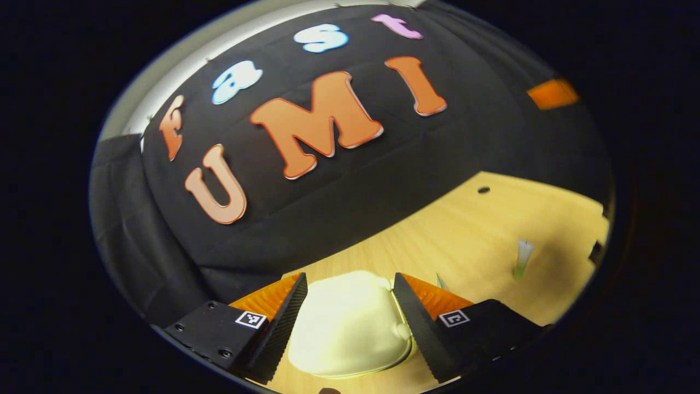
<question>From where this photo was taken, how far away is point (330, 152)?
a) 32 inches b) 69 inches c) 22 inches d) 47 inches</question>
<answer>c</answer>
<question>Say the depth of point (370, 129).
a) 10 inches b) 5 inches c) 2 inches d) 21 inches</question>
<answer>d</answer>
<question>For this image, determine the depth of point (210, 206).
a) 24 inches b) 6 inches c) 48 inches d) 12 inches</question>
<answer>a</answer>
<question>In this picture, how far from the camera is point (275, 270)?
a) 28 inches b) 13 inches</question>
<answer>a</answer>
